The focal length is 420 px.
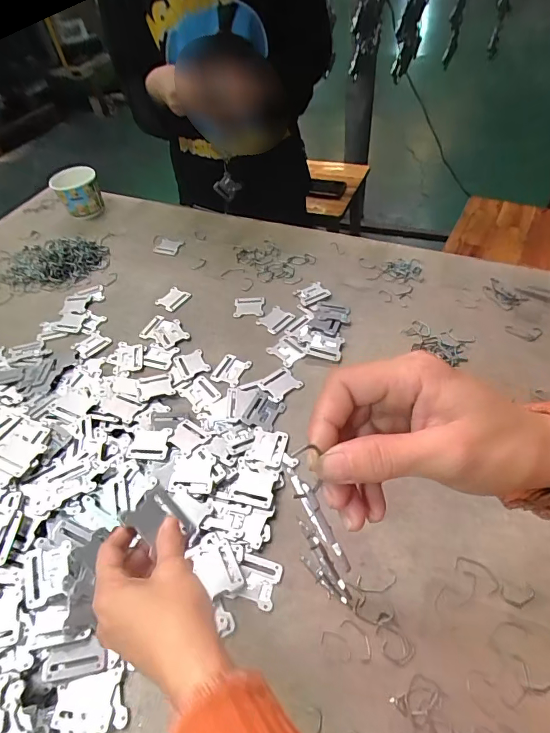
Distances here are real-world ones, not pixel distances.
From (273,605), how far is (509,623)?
21.6cm

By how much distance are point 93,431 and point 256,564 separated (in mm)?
257

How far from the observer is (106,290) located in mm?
755

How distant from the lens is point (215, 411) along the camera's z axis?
1.817ft

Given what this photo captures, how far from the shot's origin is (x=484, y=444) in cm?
17.3

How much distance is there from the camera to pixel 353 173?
128.2 cm

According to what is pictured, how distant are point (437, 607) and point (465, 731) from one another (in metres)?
0.089

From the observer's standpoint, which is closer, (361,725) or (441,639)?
(361,725)

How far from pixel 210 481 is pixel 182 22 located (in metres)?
0.756

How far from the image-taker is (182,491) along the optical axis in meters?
0.464

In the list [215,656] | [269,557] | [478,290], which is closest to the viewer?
[215,656]

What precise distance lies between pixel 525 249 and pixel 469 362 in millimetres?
629

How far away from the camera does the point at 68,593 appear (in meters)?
0.397

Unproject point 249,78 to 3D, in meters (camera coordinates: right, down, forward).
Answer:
(-0.051, -0.564, 0.821)

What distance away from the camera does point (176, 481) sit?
476 millimetres

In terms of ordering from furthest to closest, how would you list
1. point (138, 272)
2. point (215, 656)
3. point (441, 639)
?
point (138, 272) → point (441, 639) → point (215, 656)

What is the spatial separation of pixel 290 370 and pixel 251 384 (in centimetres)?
6.0

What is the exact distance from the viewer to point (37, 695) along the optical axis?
0.376 metres

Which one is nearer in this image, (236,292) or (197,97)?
(236,292)

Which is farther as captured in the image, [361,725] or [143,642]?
[361,725]

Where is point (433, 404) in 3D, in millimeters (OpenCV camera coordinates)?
(70, 17, 184)

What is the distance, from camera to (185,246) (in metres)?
0.812

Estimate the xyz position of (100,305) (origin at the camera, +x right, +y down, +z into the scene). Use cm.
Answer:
(-30.1, -10.4, 72.1)
